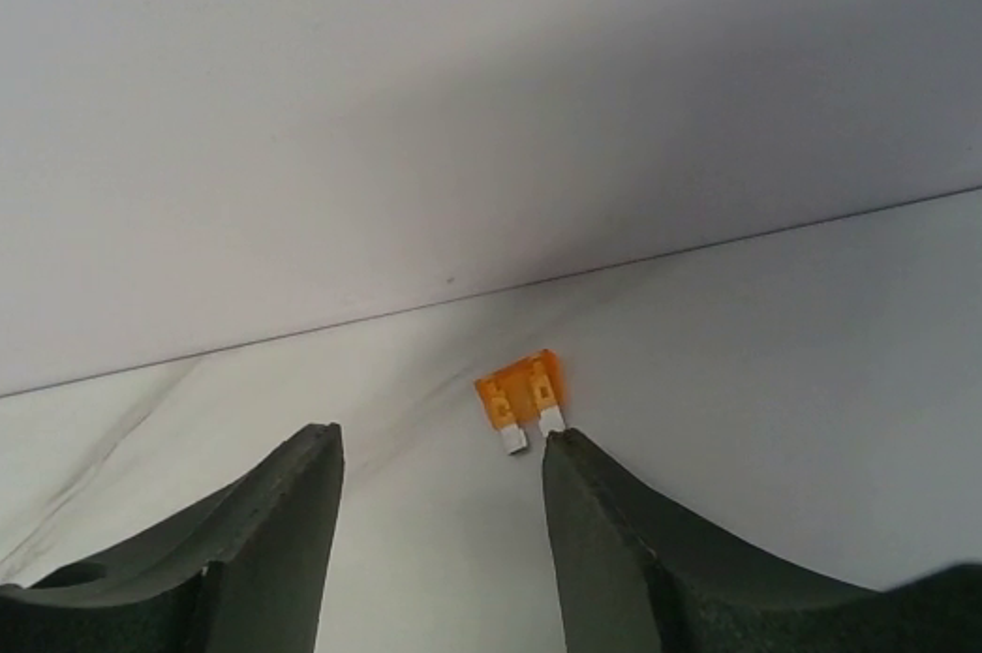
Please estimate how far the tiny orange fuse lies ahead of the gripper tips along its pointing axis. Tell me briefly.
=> 1.7cm.
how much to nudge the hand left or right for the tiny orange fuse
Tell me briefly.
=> Estimate: 2.0cm right.
